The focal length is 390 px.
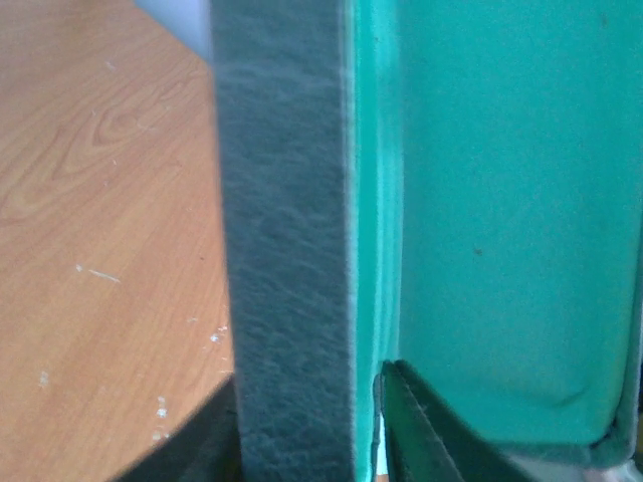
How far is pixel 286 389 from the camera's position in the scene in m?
0.061

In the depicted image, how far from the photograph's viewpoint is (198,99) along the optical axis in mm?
559

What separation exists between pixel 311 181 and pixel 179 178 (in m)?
0.414

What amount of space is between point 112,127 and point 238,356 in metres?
0.429

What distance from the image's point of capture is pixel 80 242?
311mm

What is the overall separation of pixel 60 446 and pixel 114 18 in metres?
0.545

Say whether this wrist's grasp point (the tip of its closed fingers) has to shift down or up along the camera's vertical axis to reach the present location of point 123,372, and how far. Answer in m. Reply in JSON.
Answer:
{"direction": "down", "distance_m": 0.057}

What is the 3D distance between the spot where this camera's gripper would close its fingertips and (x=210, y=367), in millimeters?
255

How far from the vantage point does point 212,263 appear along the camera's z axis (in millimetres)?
392

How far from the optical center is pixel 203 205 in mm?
435

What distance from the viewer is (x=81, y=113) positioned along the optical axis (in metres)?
0.393

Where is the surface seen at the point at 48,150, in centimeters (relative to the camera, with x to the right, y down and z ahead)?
(-23.7, -8.1, 34.2)

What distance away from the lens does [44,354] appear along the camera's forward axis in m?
0.249

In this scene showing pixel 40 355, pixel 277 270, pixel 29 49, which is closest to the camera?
pixel 277 270

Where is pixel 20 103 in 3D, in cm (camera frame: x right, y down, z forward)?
(-26.9, -12.5, 35.1)

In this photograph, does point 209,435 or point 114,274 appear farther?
point 114,274

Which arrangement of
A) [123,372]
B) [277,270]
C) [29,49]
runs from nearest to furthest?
[277,270]
[123,372]
[29,49]

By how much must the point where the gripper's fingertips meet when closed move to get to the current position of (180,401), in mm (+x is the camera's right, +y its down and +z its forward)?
(-104, 83, 195)

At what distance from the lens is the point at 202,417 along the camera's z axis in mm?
66

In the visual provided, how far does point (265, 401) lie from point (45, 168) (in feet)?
1.177

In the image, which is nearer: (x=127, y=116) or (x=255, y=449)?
(x=255, y=449)

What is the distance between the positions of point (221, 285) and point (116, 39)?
0.374 metres

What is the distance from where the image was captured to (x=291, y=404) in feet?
0.200

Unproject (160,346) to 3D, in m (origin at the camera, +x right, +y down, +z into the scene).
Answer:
(-0.123, 0.082, 0.305)

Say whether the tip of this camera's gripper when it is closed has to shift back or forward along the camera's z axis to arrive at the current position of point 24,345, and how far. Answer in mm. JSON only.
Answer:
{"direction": "forward", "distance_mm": 150}

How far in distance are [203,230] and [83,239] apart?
12.0 centimetres

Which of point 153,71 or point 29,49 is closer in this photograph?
point 29,49
